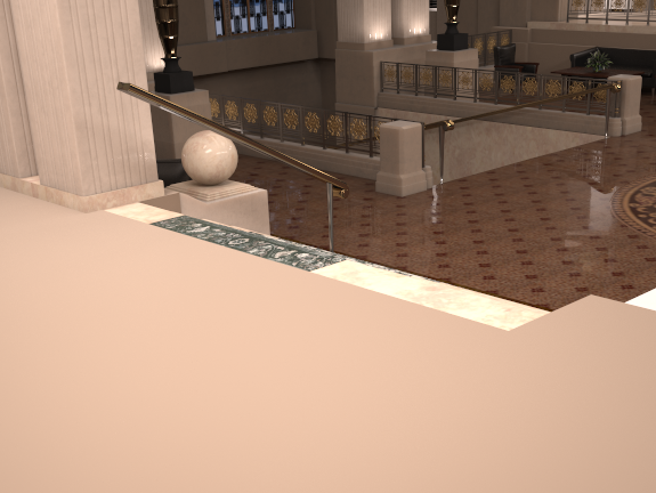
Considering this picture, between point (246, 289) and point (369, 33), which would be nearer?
point (246, 289)

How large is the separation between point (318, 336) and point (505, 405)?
4.11ft

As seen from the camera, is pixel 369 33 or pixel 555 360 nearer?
pixel 555 360

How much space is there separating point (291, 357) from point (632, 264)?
17.5 feet

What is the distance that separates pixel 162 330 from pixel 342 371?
1172mm

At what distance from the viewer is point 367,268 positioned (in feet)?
20.9

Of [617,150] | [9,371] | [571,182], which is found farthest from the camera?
[617,150]

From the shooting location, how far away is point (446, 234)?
10591 millimetres

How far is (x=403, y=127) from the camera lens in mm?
12085

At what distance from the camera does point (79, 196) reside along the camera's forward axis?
805 cm

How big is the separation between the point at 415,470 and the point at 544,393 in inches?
36.5

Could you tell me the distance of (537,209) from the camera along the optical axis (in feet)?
37.5

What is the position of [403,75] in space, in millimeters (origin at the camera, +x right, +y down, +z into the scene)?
(1395, -3106, 19153)

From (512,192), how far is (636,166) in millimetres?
2157

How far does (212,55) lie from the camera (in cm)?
2428

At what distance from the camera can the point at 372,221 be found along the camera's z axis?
11.2 m

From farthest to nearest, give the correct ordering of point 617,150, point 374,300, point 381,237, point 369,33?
point 369,33, point 617,150, point 381,237, point 374,300

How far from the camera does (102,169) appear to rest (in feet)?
26.5

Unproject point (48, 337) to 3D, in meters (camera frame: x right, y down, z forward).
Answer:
(-1.51, 0.49, 5.44)

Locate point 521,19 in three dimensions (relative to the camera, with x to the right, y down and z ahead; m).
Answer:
(4.07, -4.69, 21.85)

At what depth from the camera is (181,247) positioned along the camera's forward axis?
7.01 meters

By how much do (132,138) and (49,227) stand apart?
3.48 ft

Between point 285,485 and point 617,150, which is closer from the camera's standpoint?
point 285,485
